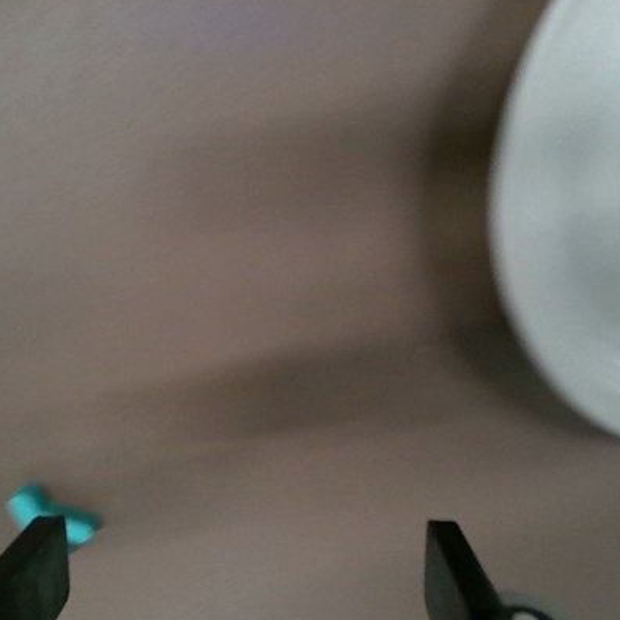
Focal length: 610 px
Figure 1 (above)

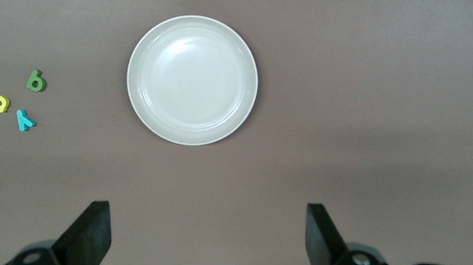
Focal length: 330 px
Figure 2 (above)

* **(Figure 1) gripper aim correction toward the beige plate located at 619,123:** right: 11.6 centimeters / up: 11.6 centimeters
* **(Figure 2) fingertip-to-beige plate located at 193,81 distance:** 37.4 centimeters
